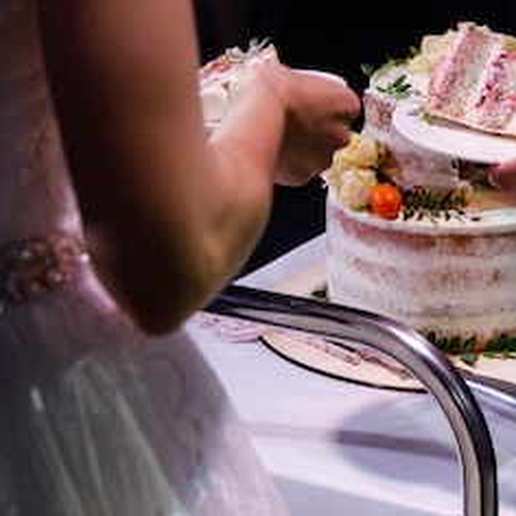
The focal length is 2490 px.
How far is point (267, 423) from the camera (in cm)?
231.9
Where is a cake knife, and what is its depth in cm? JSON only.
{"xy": [501, 396], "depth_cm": 229.5}
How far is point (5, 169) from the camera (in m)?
1.784
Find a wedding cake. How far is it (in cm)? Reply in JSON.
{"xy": [447, 202], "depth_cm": 244.5}
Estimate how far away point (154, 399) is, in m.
1.870
